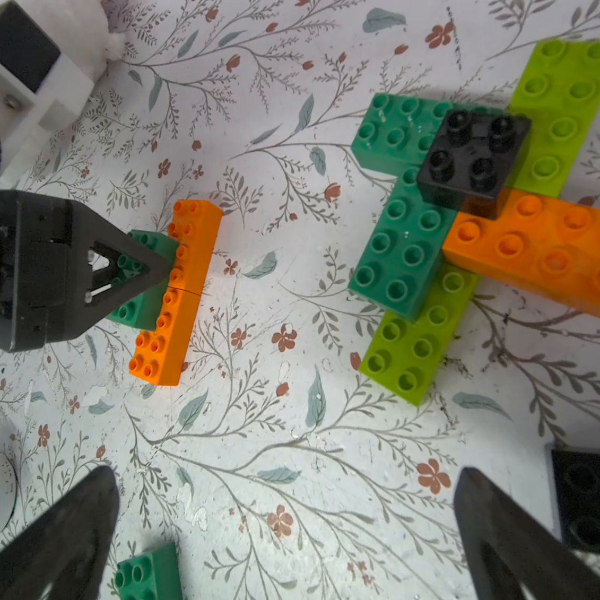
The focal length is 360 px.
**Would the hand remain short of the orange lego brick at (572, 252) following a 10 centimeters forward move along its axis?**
Nope

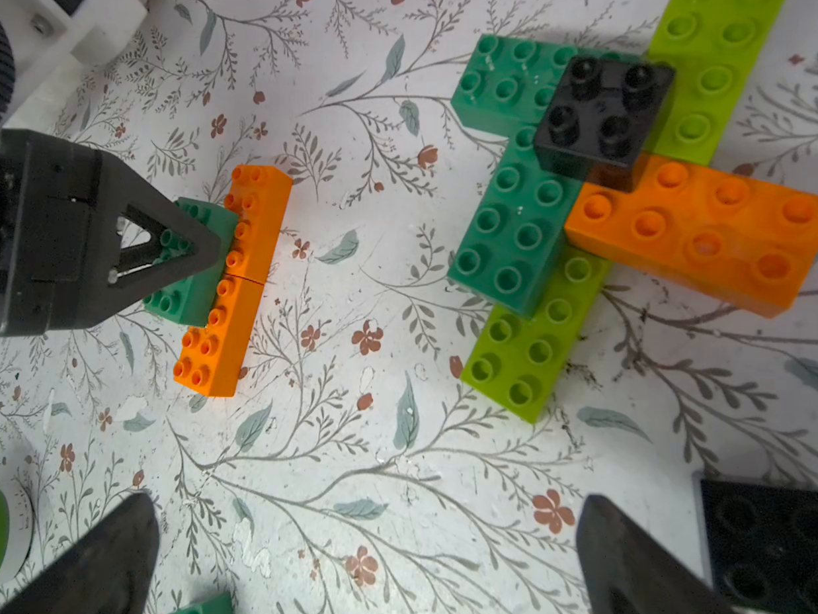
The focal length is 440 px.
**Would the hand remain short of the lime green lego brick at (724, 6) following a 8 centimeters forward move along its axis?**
Yep

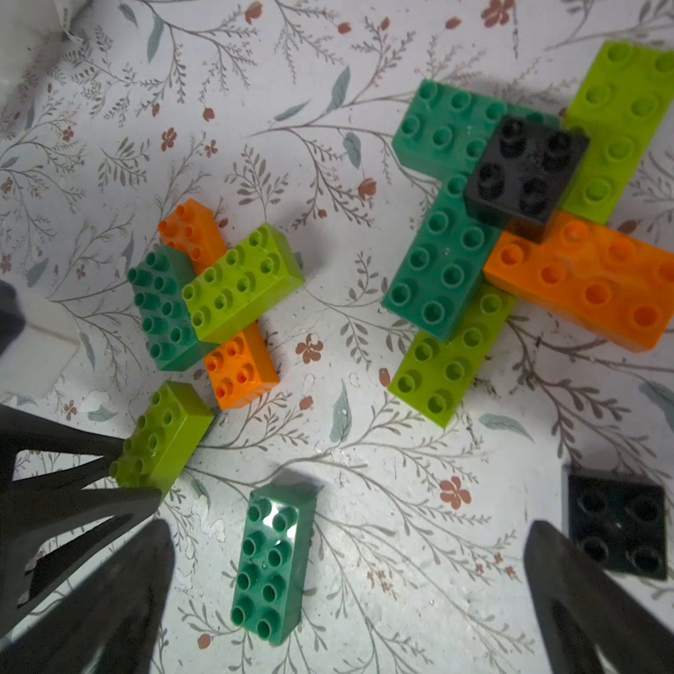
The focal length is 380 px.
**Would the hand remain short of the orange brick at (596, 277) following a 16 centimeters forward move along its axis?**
Nope

